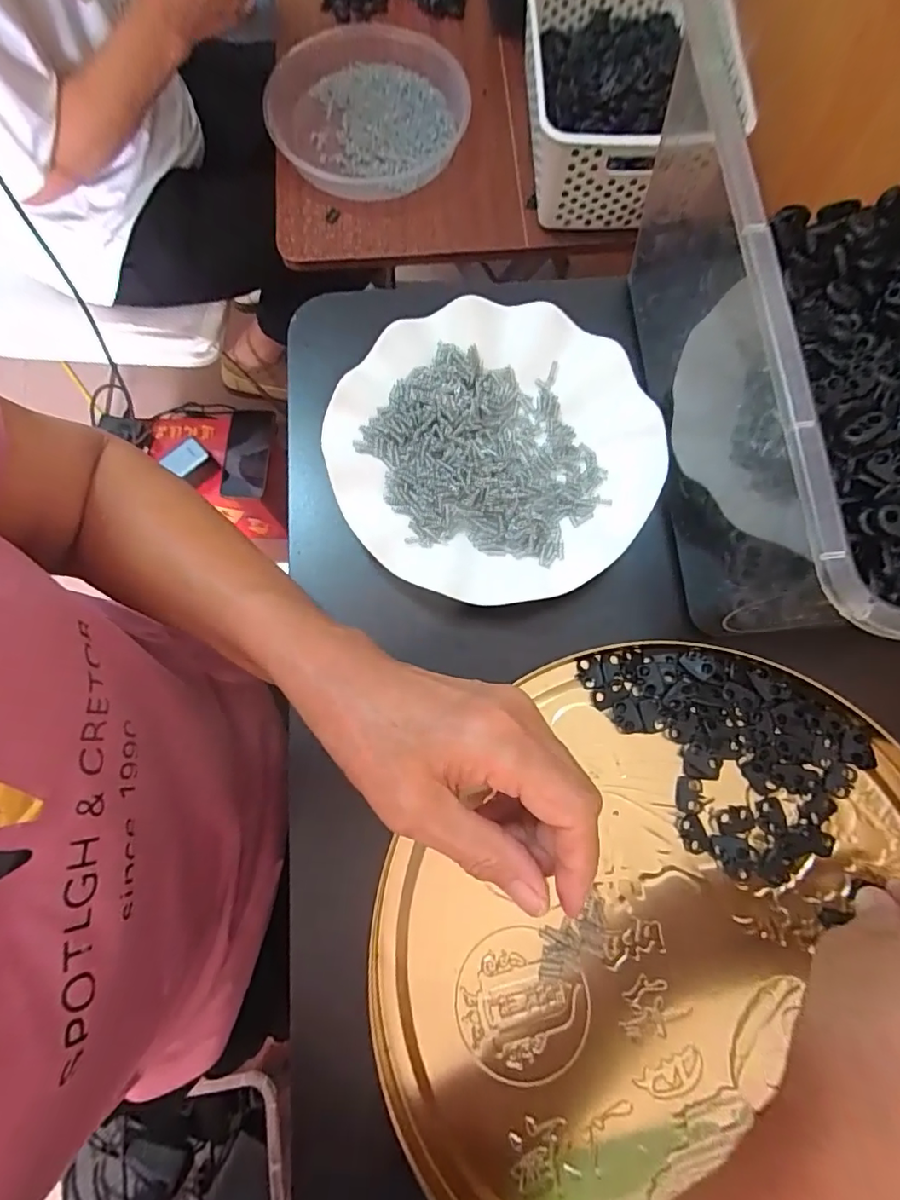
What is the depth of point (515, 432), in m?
0.301
